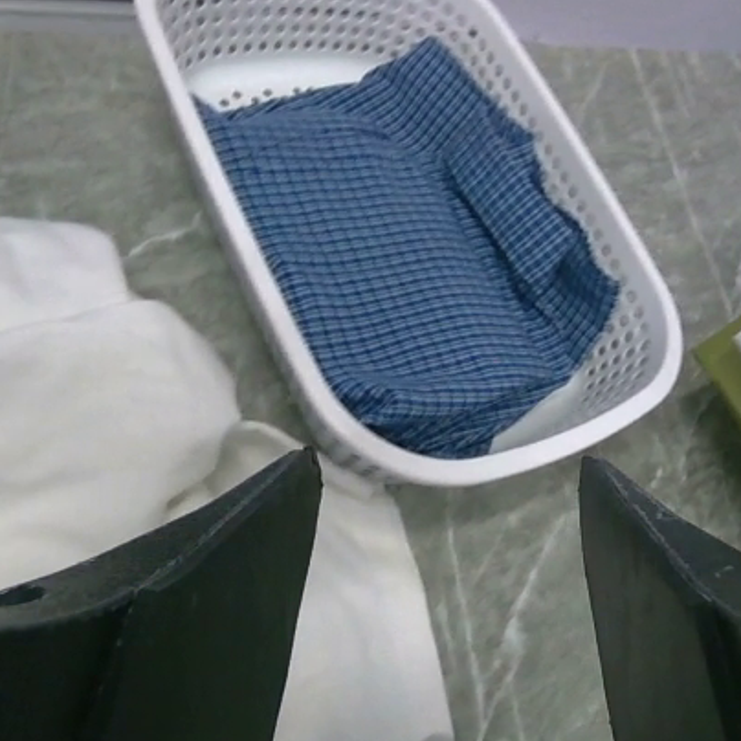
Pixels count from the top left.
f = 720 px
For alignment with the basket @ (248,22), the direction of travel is left.
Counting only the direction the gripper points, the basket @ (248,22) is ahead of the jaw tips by 15 in.
